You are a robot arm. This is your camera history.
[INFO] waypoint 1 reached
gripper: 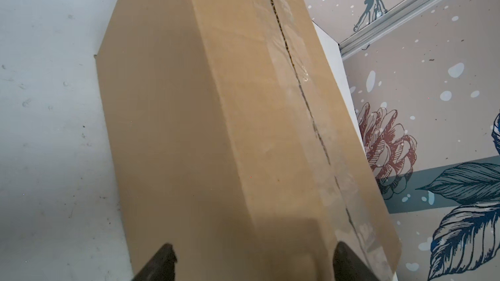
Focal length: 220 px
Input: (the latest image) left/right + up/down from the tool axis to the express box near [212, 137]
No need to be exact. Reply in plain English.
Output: Needs 2 cm left and 4 cm up to point at the express box near [212, 137].
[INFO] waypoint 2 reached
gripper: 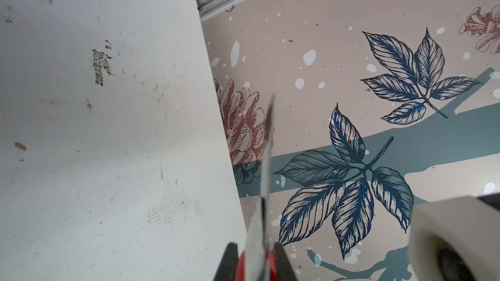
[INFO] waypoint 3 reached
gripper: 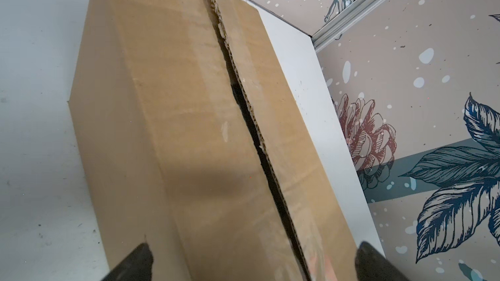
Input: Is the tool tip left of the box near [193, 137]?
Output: No.
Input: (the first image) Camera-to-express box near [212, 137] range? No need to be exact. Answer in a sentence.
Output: It's about 9 cm away.
